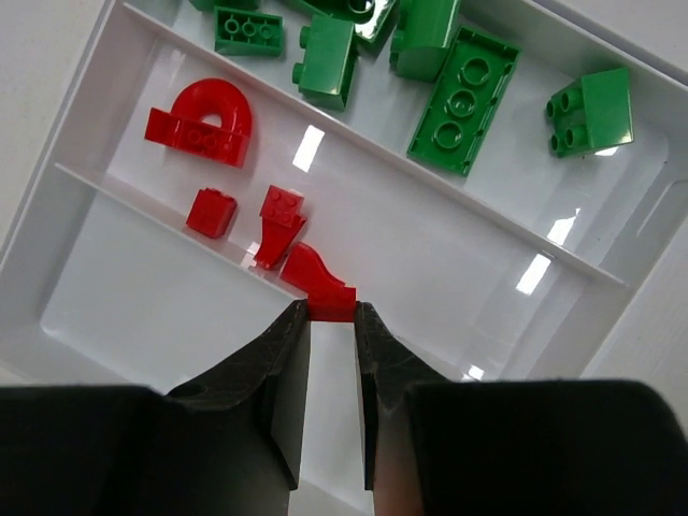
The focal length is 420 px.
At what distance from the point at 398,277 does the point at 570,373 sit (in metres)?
0.093

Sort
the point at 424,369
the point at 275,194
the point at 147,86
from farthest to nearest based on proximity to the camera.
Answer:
1. the point at 147,86
2. the point at 275,194
3. the point at 424,369

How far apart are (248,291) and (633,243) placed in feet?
0.644

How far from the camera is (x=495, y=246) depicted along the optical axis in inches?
8.59

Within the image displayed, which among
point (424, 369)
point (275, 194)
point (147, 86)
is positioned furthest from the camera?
point (147, 86)

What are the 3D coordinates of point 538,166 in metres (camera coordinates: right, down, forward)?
(0.097, -0.050, 0.212)

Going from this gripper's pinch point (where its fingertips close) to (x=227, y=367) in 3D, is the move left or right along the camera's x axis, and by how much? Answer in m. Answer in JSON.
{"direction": "left", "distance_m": 0.019}

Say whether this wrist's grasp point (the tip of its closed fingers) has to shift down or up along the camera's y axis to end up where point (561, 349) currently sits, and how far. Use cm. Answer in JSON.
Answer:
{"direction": "down", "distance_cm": 2.8}

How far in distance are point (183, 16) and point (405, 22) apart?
0.116 m

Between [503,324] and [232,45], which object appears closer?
[232,45]

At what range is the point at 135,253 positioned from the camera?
23.2 cm

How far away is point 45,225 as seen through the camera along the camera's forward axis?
0.211m

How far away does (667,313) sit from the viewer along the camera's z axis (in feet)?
0.725

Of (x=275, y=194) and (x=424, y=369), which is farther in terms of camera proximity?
(x=275, y=194)

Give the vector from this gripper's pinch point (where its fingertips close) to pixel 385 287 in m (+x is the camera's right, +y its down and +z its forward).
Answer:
(0.026, -0.004, 0.075)

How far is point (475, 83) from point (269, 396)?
7.06 inches

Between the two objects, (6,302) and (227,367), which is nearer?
(227,367)

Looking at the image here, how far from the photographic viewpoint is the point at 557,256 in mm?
214

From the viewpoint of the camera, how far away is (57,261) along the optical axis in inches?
9.11

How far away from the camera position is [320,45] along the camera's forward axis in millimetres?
181

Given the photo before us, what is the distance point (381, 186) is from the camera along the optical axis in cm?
21.8

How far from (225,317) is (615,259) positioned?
8.12 inches

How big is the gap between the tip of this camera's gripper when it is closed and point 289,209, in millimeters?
69

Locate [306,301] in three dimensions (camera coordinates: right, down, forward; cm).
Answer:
(-1.3, 1.2, 13.9)

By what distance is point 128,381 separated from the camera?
0.788ft

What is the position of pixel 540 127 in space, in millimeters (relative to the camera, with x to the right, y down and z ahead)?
(97, -68, 210)

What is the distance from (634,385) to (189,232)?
0.650 ft
